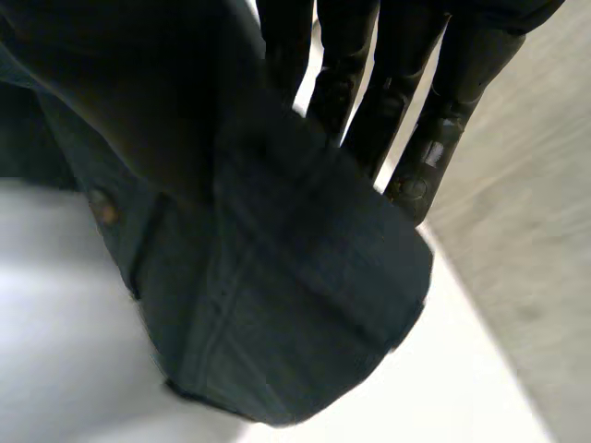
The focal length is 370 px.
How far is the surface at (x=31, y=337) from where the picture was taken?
160 mm
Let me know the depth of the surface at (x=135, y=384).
178 mm
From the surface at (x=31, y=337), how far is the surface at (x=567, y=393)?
657 mm
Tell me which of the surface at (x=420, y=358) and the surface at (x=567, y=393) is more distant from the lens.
the surface at (x=567, y=393)
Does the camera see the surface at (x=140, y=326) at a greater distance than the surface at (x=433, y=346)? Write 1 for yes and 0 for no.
0
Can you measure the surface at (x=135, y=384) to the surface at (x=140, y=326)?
29 mm
